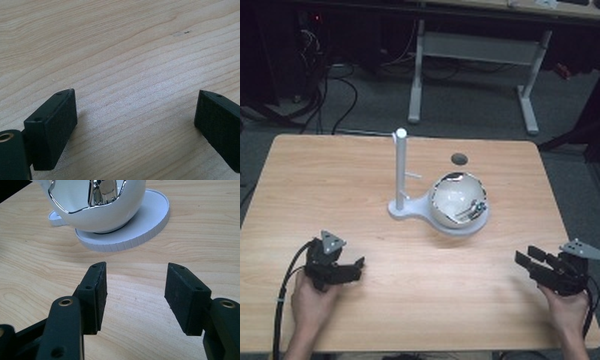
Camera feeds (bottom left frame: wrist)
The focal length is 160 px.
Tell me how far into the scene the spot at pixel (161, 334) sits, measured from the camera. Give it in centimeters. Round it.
15 centimeters
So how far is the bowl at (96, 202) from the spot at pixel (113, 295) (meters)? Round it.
0.11 meters
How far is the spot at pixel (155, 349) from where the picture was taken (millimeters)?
143 millimeters
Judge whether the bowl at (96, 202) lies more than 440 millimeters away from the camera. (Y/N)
N
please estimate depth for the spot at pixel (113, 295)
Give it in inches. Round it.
8 inches
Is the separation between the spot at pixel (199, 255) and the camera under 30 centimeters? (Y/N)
Y
